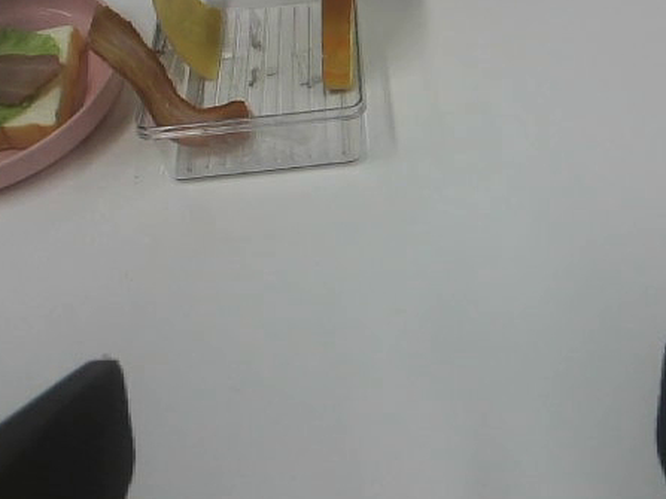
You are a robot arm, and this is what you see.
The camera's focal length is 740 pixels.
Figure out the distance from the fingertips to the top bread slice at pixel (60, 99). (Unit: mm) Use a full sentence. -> The gap between the jaw tips and the top bread slice at pixel (60, 99) is about 435 millimeters.
